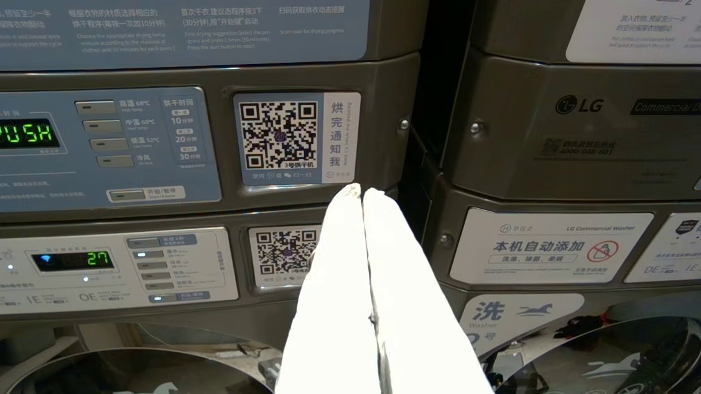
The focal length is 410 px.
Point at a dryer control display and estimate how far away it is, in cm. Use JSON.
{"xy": [4, 134], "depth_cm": 31.0}
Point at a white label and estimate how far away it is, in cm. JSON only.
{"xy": [550, 246], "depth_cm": 44.1}
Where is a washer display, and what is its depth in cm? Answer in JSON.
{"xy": [72, 259], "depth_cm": 39.6}
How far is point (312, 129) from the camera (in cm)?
33.6
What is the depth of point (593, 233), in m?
0.430
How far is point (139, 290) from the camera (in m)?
0.427
